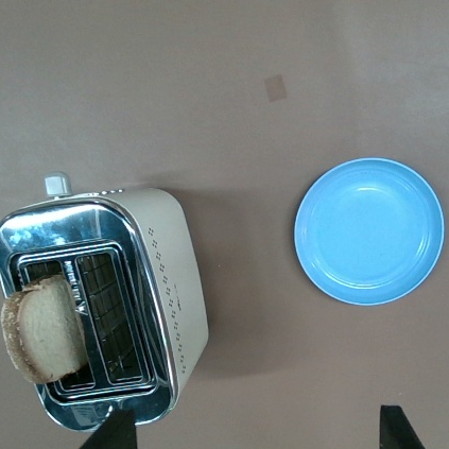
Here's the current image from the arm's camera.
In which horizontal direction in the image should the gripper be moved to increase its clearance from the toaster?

right

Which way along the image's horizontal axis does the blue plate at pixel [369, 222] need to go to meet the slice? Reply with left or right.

left

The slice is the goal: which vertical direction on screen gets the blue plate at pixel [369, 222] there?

down

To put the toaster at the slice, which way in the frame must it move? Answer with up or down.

down

